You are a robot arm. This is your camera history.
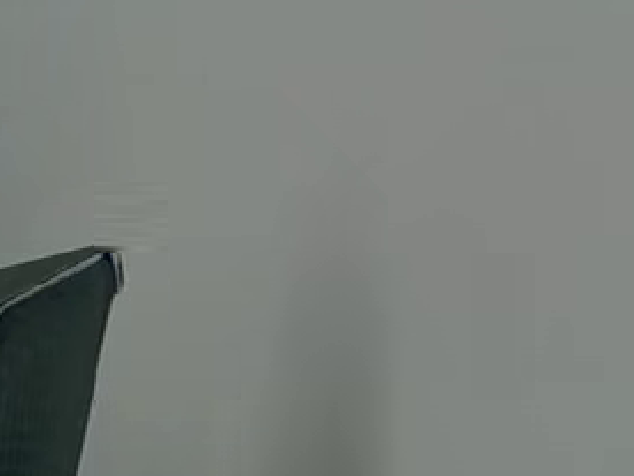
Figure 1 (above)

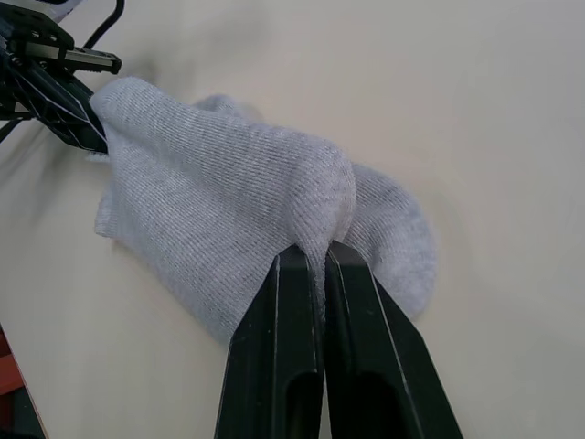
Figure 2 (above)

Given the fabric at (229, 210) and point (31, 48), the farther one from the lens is point (31, 48).
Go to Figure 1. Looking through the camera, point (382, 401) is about 16.6 centimeters away.
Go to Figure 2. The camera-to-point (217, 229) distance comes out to 12.2 centimeters.
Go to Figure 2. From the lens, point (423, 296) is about 10.1 centimeters away.
